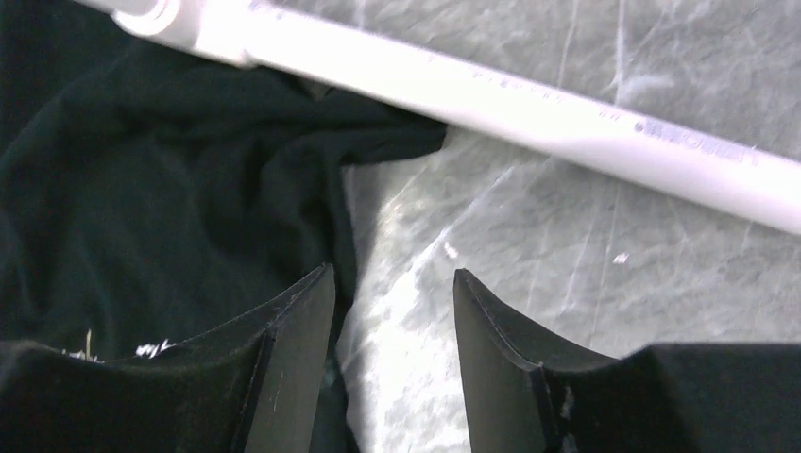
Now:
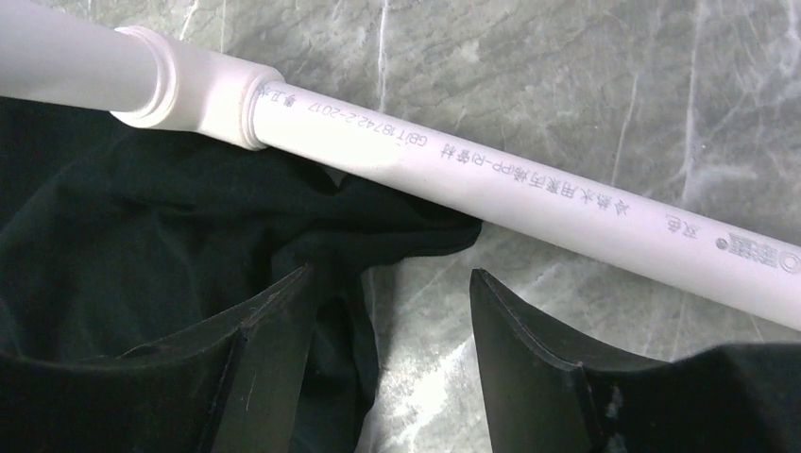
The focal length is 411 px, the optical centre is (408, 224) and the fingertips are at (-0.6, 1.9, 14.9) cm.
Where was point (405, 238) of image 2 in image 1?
[381, 144]
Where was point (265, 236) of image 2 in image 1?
[256, 147]
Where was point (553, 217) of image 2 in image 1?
[513, 123]
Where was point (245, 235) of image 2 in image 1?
[237, 145]
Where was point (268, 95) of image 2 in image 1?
[260, 13]
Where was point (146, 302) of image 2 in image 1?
[144, 219]
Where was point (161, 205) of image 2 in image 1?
[160, 122]
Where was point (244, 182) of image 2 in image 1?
[238, 93]
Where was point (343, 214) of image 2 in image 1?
[327, 120]
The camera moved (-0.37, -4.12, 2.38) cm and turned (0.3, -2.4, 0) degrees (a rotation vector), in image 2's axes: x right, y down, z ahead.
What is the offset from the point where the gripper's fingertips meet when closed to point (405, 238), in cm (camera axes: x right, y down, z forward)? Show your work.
Same point in image 1: (381, 144)
Lens distortion: small
Corrected for the turn = (381, 144) rotated by (-0.3, 2.4, 0) degrees = (398, 146)
Parallax in y = 146 − 238 = -92 px
Pixels from centre = 146 − 224 = -78 px
Depth = (focal length × move down − pixels from centre × move ahead) / parallax = (411 × (-4.12) − (-78) × 2.38) / (-92) = (-1693.32 − (-185.64)) / (-92) = -1507.68 / (-92) = 16.4 cm
Right of the camera = (x − centre x) × depth / focal length = (405 − 408) × 16.4 / 411 = -0.1 cm
Down from the camera = (y − centre y) × depth / focal length = (238 − 224) × 16.4 / 411 = 0.6 cm
Offset = (right, down, depth) − fingertips = (-0.1, 0.6, 16.4) − (-0.6, 1.9, 14.9) = (0.5, -1.3, 1.5) cm
Between the fingers? no
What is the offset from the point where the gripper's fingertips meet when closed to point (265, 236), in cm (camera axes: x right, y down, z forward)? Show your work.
Same point in image 1: (256, 147)
Lens distortion: small
Corrected for the turn = (256, 147) rotated by (-0.3, 2.4, 0) degrees = (275, 150)
Parallax in y = 150 − 236 = -86 px
Pixels from centre = 150 − 224 = -74 px
Depth = (focal length × move down − pixels from centre × move ahead) / parallax = (411 × (-4.12) − (-74) × 2.38) / (-86) = (-1693.32 − (-176.12)) / (-86) = -1517.2 / (-86) = 17.6 cm
Right of the camera = (x − centre x) × depth / focal length = (265 − 408) × 17.6 / 411 = -6.1 cm
Down from the camera = (y − centre y) × depth / focal length = (236 − 224) × 17.6 / 411 = 0.5 cm
Offset = (right, down, depth) − fingertips = (-6.1, 0.5, 17.6) − (-0.6, 1.9, 14.9) = (-5.5, -1.4, 2.7) cm
Between the fingers? no
